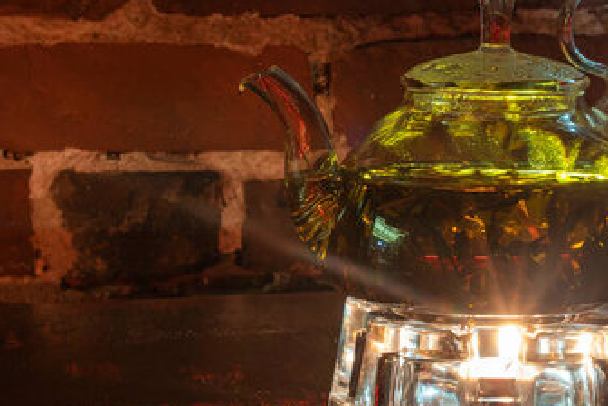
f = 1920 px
How far away does the glass warmer stand at pixel (503,388) sit from the point where this was shot? Tell me briefly.

Around 68.7 centimetres.

quick q: the teapot lid at pixel (496,53) under 40 centimetres from the cam? (yes/no)

No.

Who is nearer to the camera, the spot at (498,55) or the spot at (181,138)? Answer in a sentence.

The nearer one is the spot at (498,55).

